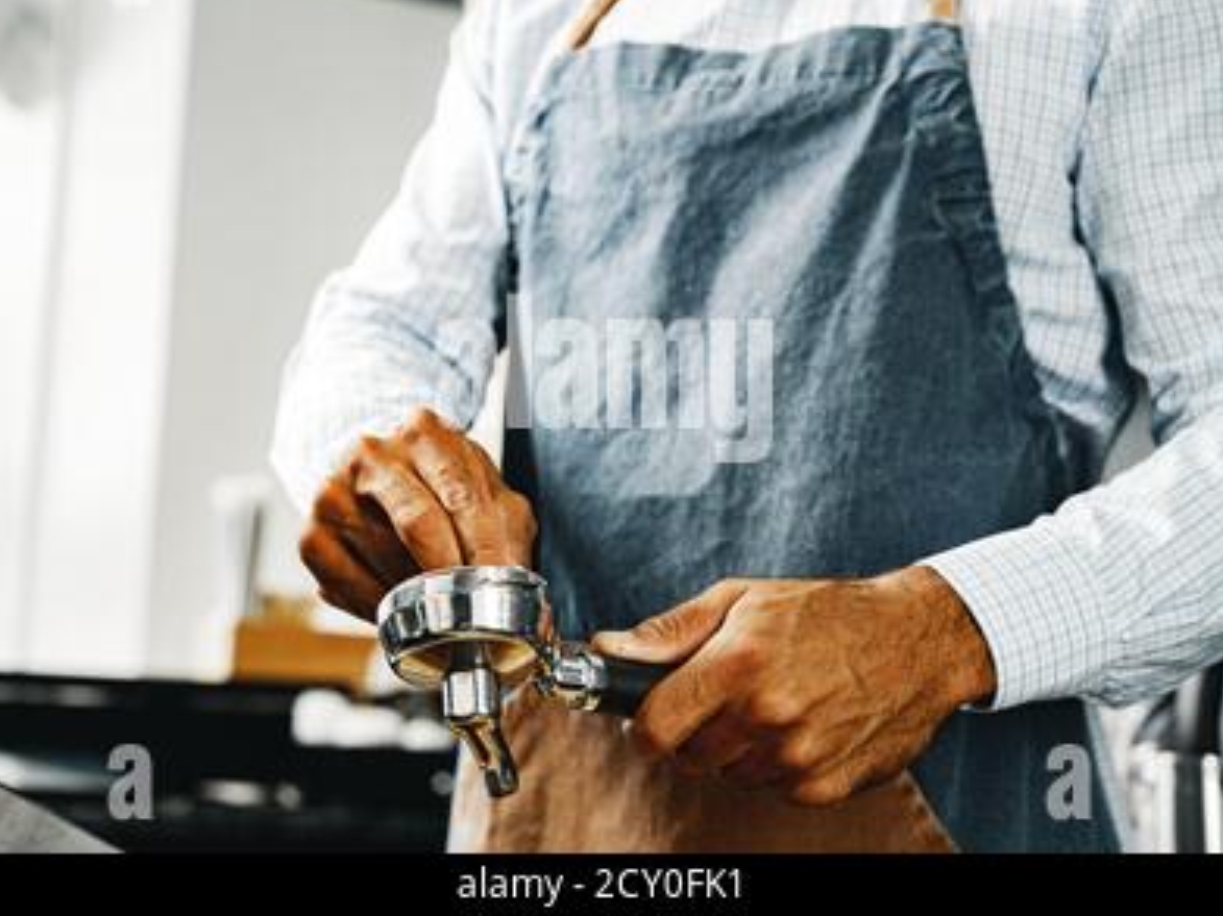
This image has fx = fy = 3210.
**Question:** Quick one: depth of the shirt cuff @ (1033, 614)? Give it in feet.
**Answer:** 4.9 ft

